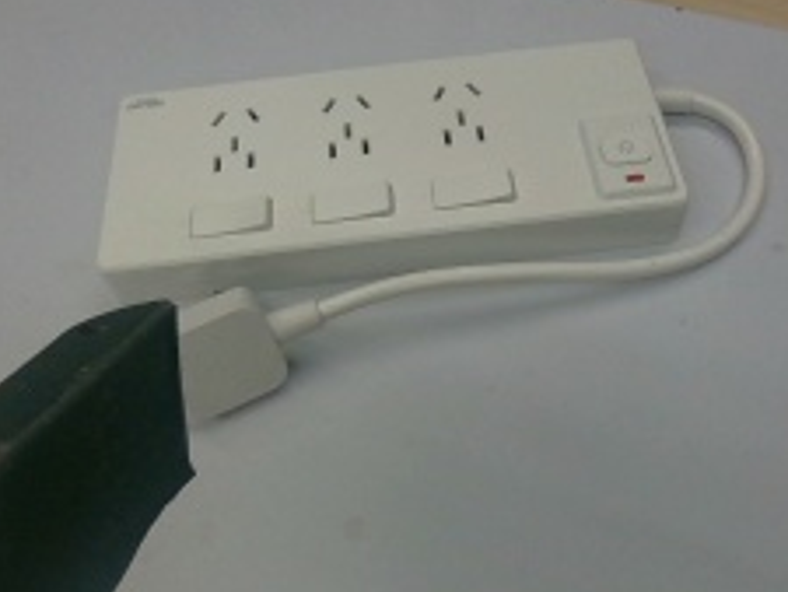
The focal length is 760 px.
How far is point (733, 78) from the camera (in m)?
0.330
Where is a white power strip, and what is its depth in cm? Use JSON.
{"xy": [365, 173], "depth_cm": 28.3}
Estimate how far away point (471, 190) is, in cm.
27.5
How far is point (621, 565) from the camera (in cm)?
23.1
